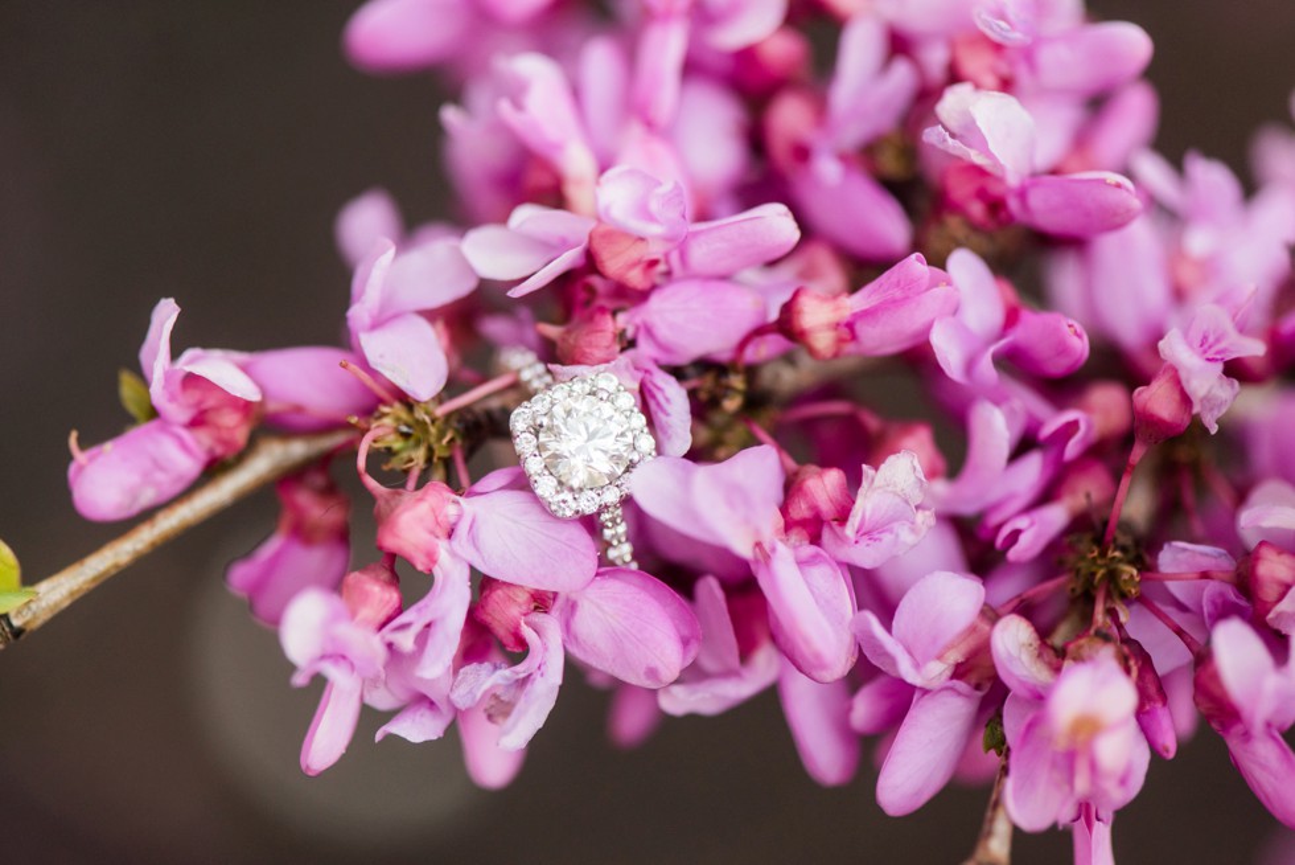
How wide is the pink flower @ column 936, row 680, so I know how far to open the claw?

Approximately 0.8 cm

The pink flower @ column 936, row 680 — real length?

Approximately 1.5 cm

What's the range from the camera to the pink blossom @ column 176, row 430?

Approximately 10.8 cm

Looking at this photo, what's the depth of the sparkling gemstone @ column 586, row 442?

Approximately 9.9 cm

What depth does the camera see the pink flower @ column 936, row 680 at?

Approximately 10.2 cm

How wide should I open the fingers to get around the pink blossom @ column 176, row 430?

Approximately 0.8 cm

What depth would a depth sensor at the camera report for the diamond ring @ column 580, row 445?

Approximately 9.9 cm

